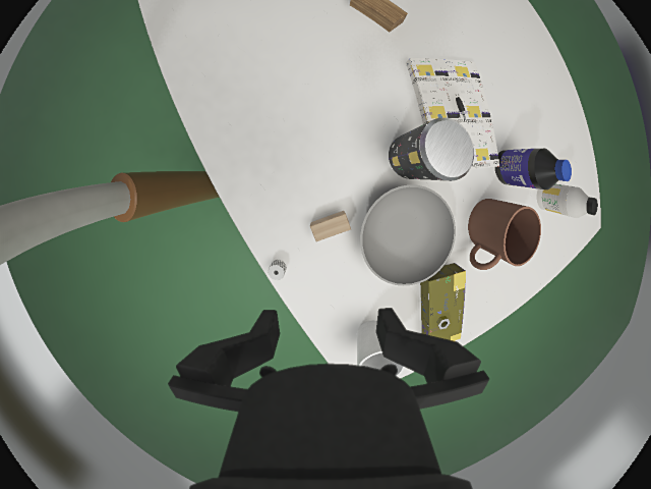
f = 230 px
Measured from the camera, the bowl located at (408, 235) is 13.4 inches away.
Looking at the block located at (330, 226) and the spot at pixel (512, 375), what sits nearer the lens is the block located at (330, 226).
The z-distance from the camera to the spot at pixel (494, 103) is 11.1 inches.
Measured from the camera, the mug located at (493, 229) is 10.7 inches away.
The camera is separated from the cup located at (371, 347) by 12.2 inches.
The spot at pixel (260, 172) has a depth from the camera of 12.5 inches.
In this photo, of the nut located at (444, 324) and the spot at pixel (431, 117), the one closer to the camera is the spot at pixel (431, 117).
